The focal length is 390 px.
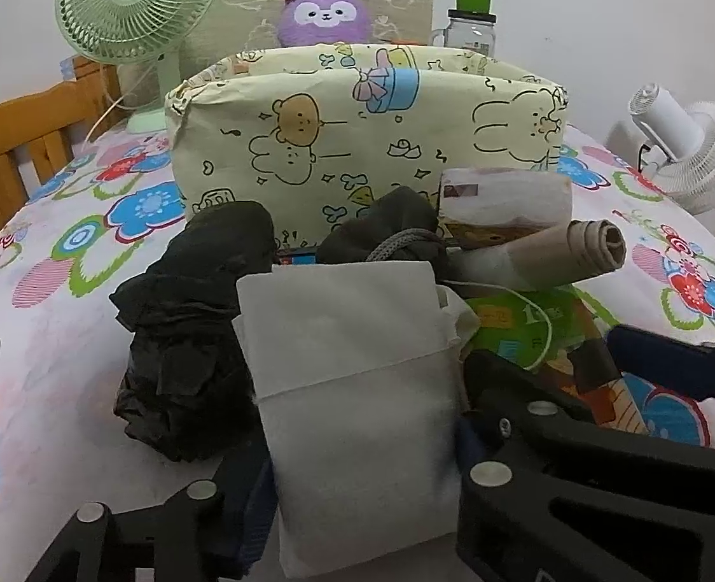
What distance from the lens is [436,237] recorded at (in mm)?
154

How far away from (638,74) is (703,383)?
0.891m

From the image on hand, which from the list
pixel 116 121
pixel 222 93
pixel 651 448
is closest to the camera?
pixel 651 448

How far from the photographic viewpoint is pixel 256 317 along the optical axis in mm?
99

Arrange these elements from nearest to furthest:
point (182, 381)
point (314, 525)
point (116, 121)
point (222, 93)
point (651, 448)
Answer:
point (651, 448) < point (314, 525) < point (182, 381) < point (222, 93) < point (116, 121)

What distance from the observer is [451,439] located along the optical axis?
98mm

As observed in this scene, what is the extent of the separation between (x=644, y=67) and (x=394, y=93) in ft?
2.862

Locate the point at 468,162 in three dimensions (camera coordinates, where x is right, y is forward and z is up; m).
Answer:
(0.053, 0.179, 0.063)

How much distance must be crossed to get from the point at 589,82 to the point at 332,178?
773 mm

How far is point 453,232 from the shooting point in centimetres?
14.7

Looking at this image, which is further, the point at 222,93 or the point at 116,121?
the point at 116,121

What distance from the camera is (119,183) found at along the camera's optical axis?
12.63 inches

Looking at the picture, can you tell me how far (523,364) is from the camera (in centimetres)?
11.6

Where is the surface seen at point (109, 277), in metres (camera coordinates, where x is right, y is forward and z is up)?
(-0.153, 0.207, 0.010)

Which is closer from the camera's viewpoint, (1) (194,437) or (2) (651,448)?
(2) (651,448)

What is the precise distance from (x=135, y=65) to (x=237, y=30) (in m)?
0.194

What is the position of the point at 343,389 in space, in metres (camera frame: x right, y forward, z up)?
(-0.004, 0.096, -0.024)

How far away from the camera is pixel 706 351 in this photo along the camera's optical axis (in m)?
0.092

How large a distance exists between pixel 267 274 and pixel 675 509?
0.342 feet

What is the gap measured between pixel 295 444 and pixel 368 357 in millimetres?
29

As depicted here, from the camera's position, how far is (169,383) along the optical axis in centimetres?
11.0

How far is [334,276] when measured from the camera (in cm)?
10.7
